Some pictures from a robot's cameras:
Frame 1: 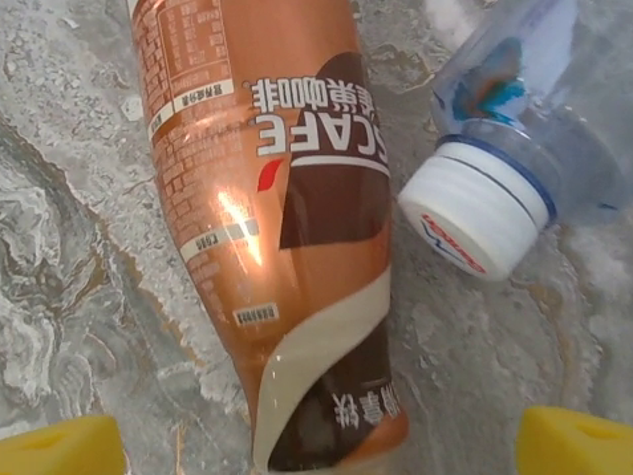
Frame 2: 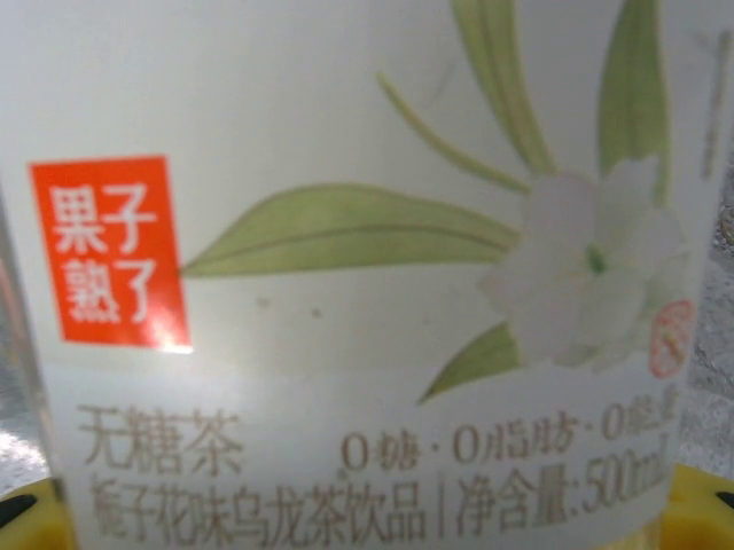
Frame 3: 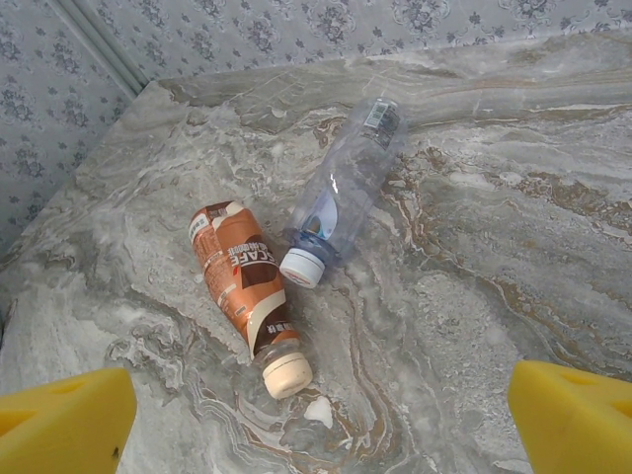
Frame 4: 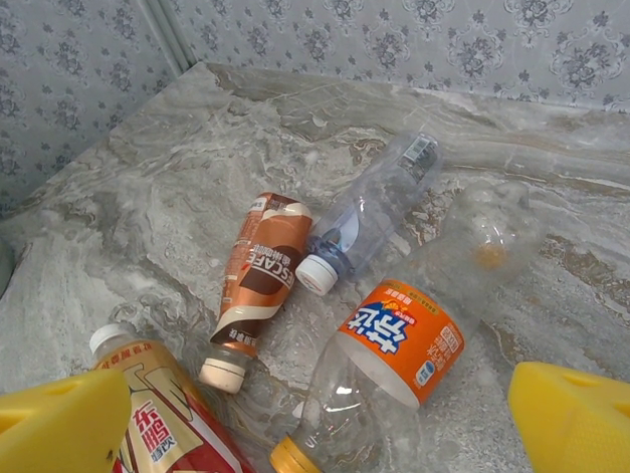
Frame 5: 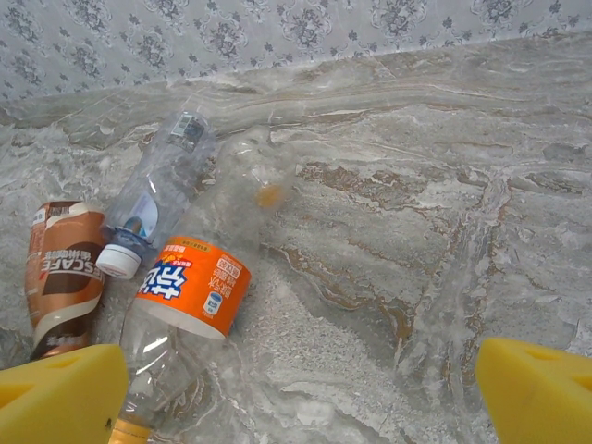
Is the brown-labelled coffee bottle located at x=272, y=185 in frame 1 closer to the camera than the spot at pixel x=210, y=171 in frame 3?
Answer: Yes
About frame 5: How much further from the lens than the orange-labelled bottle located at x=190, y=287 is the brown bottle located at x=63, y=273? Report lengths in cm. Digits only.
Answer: 5.1
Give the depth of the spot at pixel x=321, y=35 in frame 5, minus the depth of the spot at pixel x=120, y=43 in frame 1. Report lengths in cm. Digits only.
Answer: 27.6
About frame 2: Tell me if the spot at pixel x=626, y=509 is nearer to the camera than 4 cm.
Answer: No
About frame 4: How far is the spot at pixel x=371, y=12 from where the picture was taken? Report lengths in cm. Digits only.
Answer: 49.6
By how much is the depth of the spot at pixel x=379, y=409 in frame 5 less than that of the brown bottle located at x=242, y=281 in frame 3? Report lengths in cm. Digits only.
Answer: 5.3
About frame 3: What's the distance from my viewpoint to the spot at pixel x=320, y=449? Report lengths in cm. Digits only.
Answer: 24.8
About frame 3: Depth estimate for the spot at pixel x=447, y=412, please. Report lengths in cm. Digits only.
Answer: 23.5
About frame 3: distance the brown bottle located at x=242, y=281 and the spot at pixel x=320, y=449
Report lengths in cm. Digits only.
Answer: 12.4
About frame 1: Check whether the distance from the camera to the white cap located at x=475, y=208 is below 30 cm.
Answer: Yes
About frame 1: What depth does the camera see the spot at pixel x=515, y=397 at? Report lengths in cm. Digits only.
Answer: 13.6
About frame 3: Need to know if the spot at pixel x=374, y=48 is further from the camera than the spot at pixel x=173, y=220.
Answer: Yes
